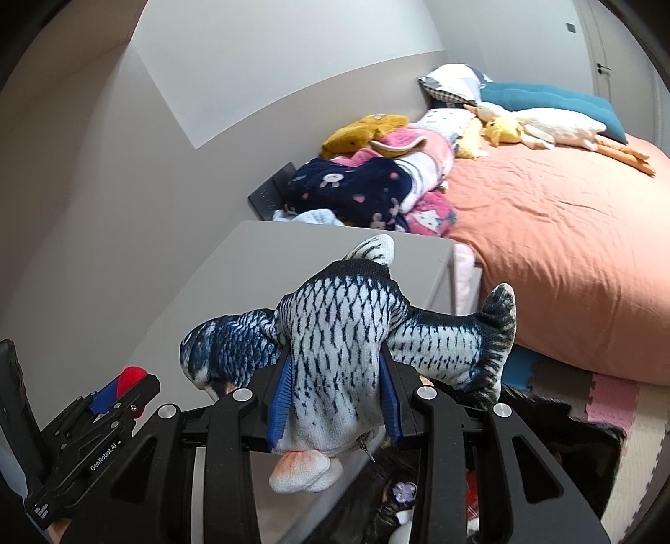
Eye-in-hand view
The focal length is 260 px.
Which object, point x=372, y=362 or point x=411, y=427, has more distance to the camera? Point x=372, y=362
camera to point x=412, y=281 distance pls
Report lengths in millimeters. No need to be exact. 284 millimetres
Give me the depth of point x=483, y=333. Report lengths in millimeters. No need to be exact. 103 millimetres
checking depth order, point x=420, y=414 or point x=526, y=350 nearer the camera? Point x=420, y=414
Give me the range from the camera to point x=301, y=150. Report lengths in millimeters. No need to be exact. 674 millimetres
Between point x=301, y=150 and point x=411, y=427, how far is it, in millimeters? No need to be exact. 754 millimetres
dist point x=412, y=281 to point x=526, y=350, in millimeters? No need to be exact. 827 millimetres
